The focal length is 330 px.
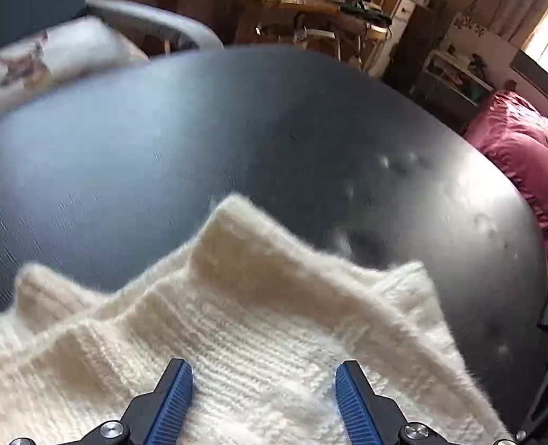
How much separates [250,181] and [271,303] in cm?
12.1

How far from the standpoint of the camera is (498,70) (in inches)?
73.99

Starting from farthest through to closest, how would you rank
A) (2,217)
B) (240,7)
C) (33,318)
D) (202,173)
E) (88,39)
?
1. (240,7)
2. (88,39)
3. (202,173)
4. (2,217)
5. (33,318)

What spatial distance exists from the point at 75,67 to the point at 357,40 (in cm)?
132.5

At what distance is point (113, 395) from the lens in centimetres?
10.6

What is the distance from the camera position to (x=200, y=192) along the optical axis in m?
0.224

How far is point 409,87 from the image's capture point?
2.276 metres

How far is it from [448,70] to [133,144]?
8.567 feet

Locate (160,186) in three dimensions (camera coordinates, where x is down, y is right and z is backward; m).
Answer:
(-0.027, -0.080, -0.221)

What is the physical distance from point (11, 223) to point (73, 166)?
7.0 cm

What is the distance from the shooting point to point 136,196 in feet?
0.681

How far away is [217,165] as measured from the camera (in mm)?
252

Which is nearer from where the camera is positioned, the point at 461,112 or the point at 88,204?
the point at 88,204

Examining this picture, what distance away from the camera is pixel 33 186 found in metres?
0.192

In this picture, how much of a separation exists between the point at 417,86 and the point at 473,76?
472 mm

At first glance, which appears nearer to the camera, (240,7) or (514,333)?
(514,333)

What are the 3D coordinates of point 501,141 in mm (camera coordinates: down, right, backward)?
(-253, 628, -726)

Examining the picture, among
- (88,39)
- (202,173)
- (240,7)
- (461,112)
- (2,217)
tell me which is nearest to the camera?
(2,217)

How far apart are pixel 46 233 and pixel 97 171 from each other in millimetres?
67

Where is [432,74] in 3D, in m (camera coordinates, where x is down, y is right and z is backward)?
(-1.206, 1.220, -2.145)

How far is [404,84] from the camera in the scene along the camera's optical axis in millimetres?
2285

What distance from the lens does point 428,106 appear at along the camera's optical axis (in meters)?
2.249

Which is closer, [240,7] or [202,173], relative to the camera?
[202,173]
